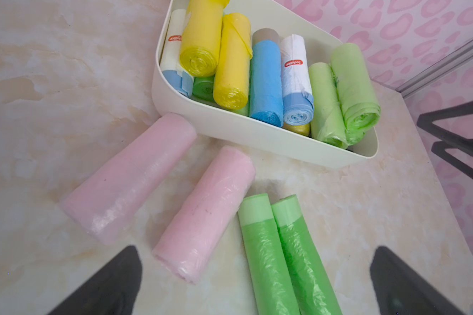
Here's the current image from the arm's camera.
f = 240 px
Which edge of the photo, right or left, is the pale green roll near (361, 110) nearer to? right
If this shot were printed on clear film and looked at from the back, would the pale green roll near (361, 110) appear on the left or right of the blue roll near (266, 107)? left
